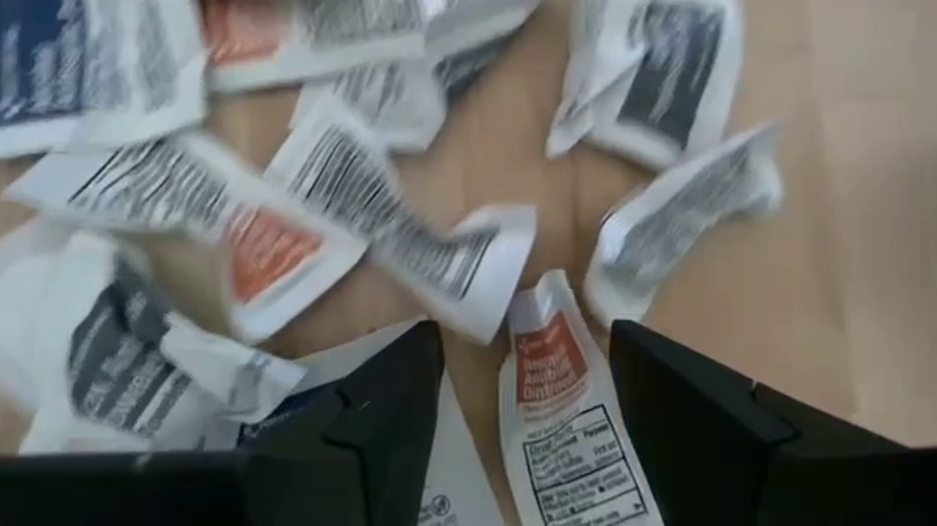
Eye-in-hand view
How far do I shift left or right to line up with the white packet at (550, 473), in metres? 0.006m to the right
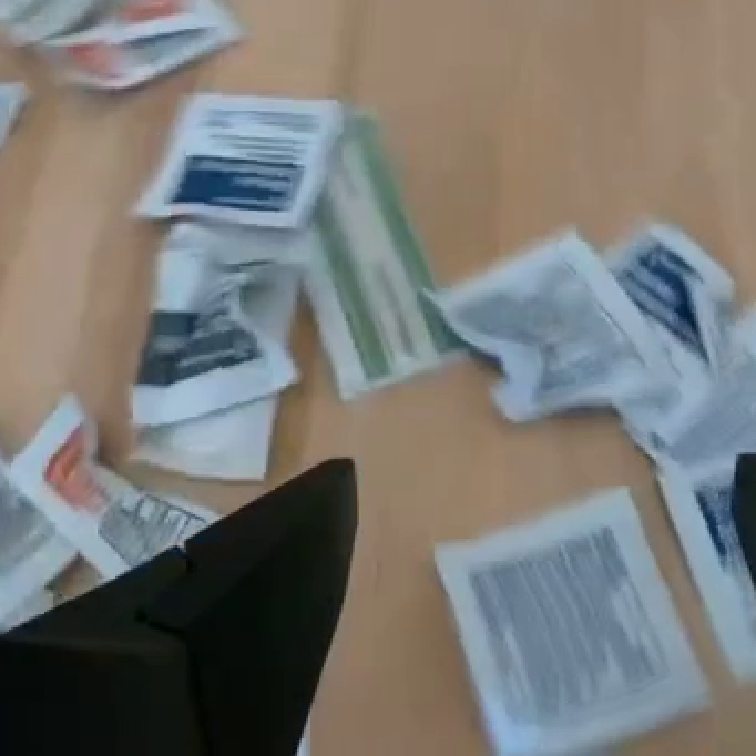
How far do I shift left or right to line up with the white packet at (586, 675), in metres? 0.014m to the right
